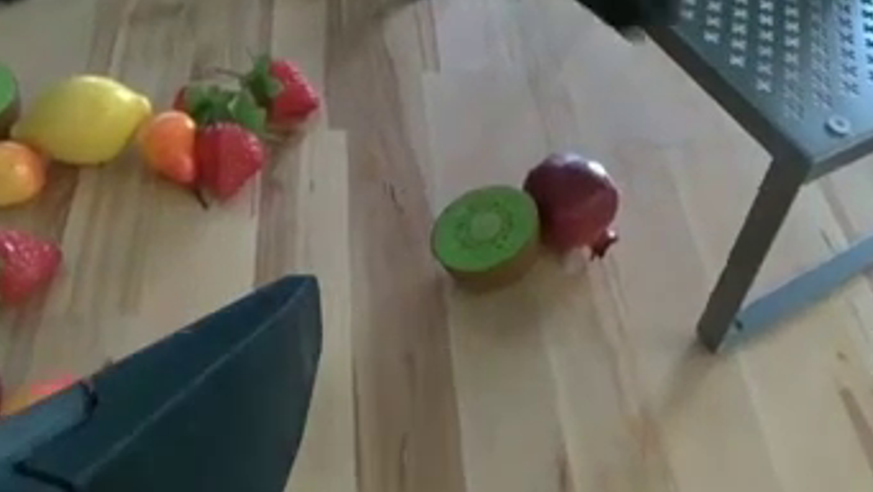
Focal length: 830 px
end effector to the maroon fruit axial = 26.8 cm
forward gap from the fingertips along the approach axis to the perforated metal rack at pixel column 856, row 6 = 26.9 cm
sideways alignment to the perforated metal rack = Right by 12.9 cm
